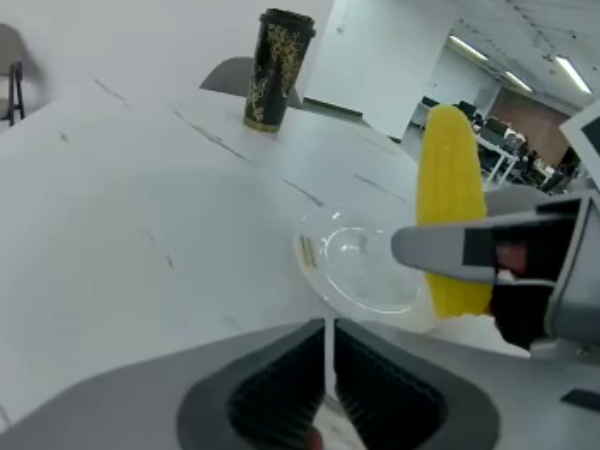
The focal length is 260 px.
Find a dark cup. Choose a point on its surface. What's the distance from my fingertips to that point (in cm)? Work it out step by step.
Where the fingertips would meet: at (342, 311), depth: about 11.0 cm
Dark cup: at (277, 71), depth: about 35.7 cm
Forward = object depth - fingertip depth = 35.7 - 11.0 = 24.7 cm
Right of the fingertips: about -7.7 cm
Down from the fingertips: about -23.3 cm
Straight-line distance = sqrt(forward^2 + right^2 + down^2) = sqrt(24.7^2 + (-7.7)^2 + (-23.3)^2) = 34.8 cm
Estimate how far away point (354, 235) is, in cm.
24.9
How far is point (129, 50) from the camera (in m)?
0.99
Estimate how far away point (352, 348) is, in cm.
8.6
